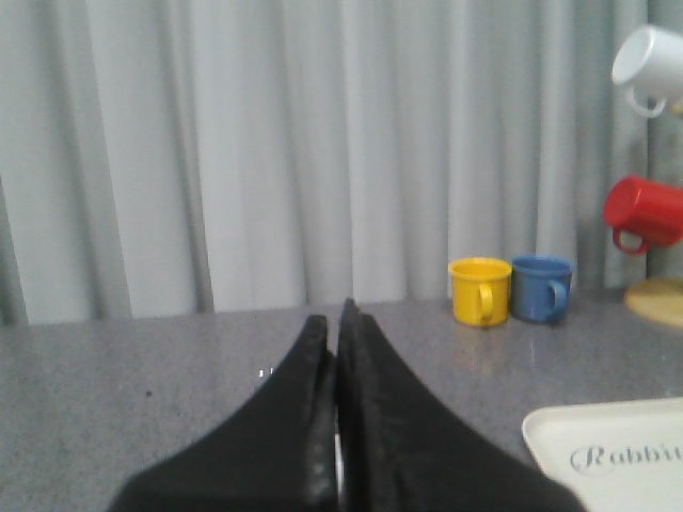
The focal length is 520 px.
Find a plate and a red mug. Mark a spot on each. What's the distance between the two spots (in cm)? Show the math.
Plate: at (615, 452), depth ≈ 40.1 cm
Red mug: at (644, 207), depth ≈ 59.1 cm
Gap in the image plane ≈ 23.5 cm
Depth gap = 59.1 - 40.1 = 19.0 cm
Total distance = √(gap in the image plane² + depth gap²) = √(23.5² + 19.0²) = 30.2 cm
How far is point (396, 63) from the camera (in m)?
0.679
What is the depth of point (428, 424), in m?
0.074
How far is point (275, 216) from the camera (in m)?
0.697
